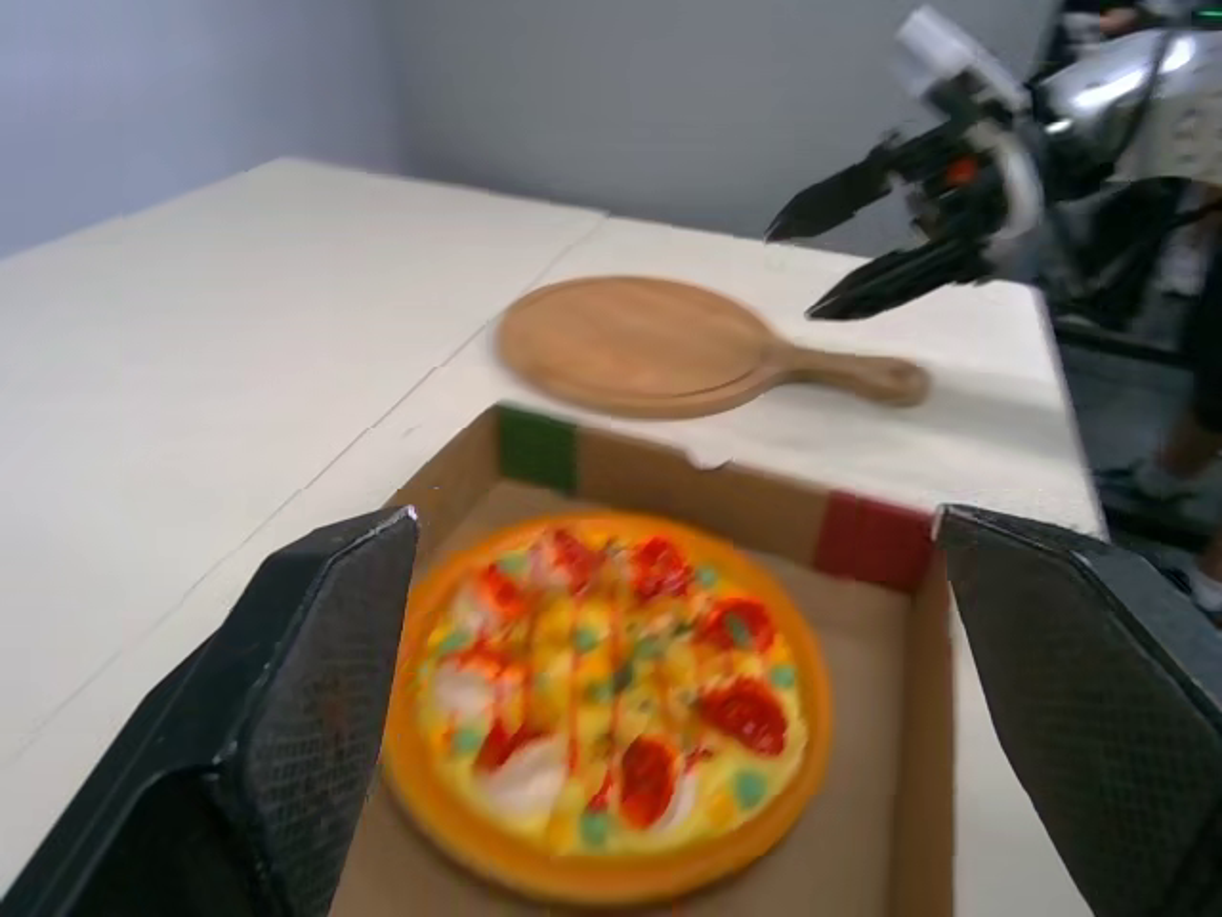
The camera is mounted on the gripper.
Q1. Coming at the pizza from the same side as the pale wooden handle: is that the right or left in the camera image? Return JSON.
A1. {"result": "right"}

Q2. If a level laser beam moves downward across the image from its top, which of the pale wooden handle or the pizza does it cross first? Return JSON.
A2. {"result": "the pale wooden handle"}

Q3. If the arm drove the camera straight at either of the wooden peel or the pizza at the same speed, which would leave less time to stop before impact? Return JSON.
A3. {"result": "the pizza"}

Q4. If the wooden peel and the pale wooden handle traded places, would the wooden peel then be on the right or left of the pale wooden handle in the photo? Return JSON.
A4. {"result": "right"}

